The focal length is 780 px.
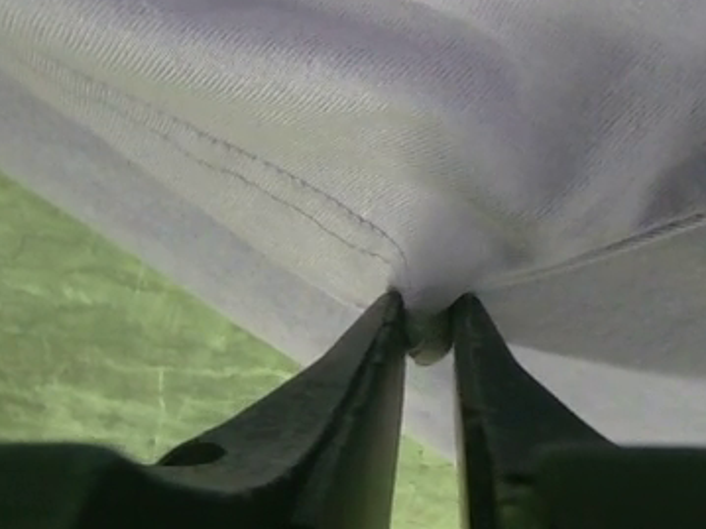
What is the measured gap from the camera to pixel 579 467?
0.04 meters

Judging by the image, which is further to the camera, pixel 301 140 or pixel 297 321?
pixel 297 321

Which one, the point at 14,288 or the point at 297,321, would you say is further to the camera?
the point at 14,288

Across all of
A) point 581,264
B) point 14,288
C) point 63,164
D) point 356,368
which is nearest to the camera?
point 356,368

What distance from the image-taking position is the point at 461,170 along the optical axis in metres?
0.12

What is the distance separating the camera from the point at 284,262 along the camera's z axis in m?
0.15

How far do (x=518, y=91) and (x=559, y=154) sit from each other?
0.037 feet

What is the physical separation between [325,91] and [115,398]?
0.13 metres

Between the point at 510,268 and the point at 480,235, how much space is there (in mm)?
10

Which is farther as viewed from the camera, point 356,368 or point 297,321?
point 297,321

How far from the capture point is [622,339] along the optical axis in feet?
0.46

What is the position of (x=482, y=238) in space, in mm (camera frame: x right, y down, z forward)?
(22, -4, 128)

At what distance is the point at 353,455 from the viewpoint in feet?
0.33

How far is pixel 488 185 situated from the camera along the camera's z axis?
0.382 ft

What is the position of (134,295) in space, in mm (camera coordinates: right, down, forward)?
(-49, 7, 183)

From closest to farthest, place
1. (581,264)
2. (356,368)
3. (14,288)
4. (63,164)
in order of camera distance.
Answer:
(356,368) < (581,264) < (63,164) < (14,288)

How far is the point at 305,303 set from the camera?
6.28 inches

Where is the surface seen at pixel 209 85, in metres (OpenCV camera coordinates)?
(-0.021, -0.027, 0.117)

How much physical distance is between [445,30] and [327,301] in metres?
0.07

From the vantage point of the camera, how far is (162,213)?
0.16 meters

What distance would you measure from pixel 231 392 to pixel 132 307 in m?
0.03

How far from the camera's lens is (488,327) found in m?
0.12
